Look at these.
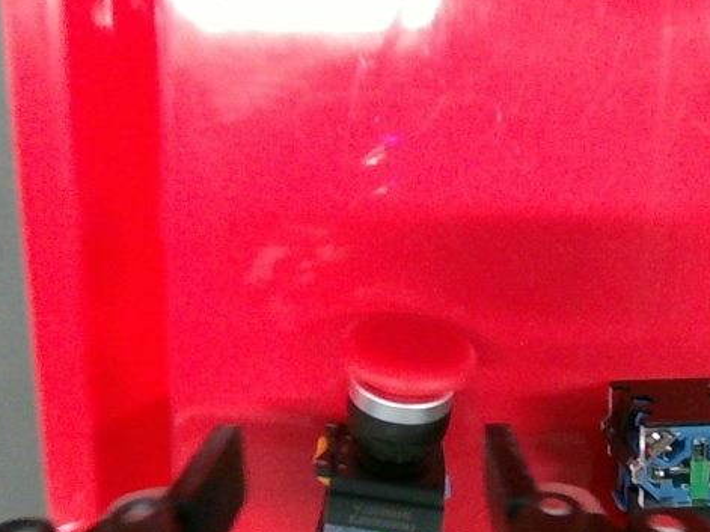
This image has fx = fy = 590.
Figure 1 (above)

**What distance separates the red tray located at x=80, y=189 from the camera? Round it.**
roughly 15cm

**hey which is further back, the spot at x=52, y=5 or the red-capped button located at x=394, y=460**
the red-capped button located at x=394, y=460

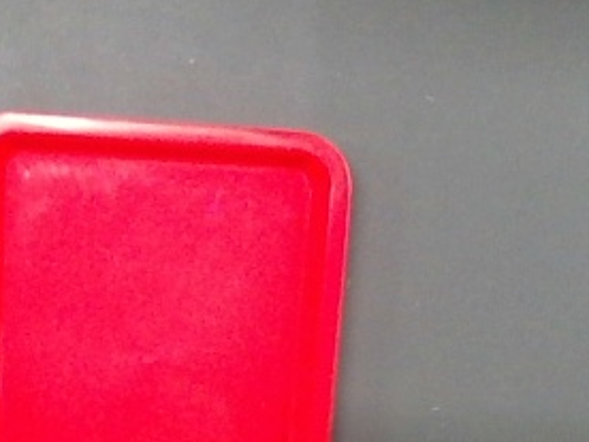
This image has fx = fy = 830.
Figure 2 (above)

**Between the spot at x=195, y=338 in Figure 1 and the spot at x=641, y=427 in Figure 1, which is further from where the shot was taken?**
the spot at x=195, y=338 in Figure 1

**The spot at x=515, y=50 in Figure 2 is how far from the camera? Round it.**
roughly 61cm

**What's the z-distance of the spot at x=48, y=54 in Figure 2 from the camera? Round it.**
roughly 58cm

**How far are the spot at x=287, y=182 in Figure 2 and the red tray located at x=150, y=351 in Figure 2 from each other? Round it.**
roughly 16cm

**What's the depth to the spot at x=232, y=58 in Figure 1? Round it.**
roughly 16cm

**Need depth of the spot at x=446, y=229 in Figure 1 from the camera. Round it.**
roughly 17cm

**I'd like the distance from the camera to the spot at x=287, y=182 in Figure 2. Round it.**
roughly 59cm

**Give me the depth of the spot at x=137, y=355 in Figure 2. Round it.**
roughly 59cm

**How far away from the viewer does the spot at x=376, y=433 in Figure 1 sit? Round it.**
roughly 16cm

